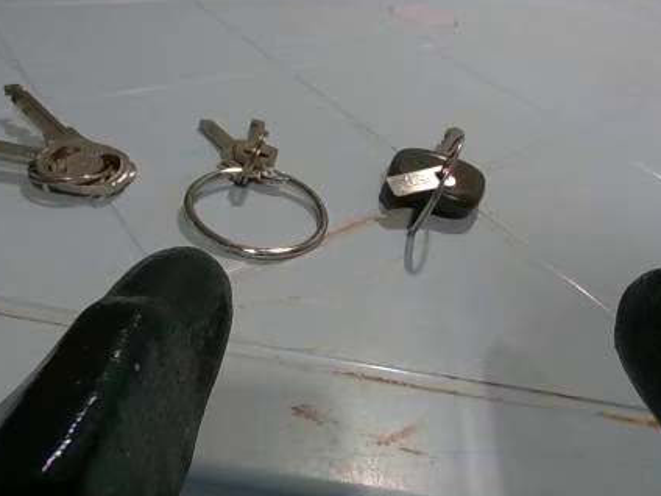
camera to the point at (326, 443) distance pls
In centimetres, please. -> about 13.1 centimetres
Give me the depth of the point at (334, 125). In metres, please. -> about 0.259 metres
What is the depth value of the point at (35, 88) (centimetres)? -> about 24.5 centimetres
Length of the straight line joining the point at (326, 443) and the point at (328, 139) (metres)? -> about 0.143 metres
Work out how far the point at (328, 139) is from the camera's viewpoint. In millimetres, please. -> about 248 millimetres
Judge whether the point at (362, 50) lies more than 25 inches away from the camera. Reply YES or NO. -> NO
